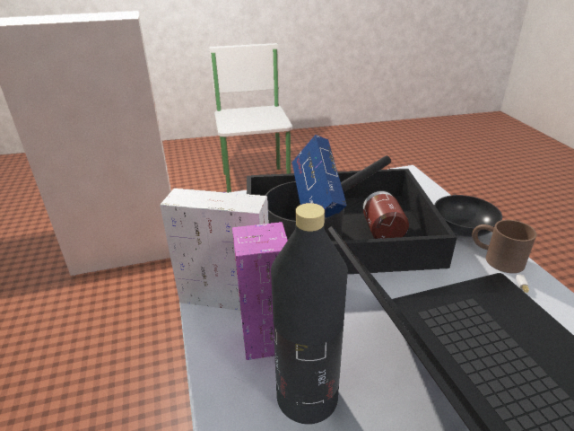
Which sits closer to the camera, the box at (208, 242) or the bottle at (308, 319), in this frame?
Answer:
It's the bottle.
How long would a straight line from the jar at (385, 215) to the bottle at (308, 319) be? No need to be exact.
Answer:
That's roughly 455 mm.
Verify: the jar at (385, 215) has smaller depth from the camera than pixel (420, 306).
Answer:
no
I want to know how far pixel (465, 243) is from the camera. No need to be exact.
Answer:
Pixel (465, 243) sits about 917 mm away.
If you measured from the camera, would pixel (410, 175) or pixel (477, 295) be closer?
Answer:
That's pixel (477, 295).
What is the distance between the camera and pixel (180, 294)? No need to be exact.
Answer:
I'd say 766 mm.
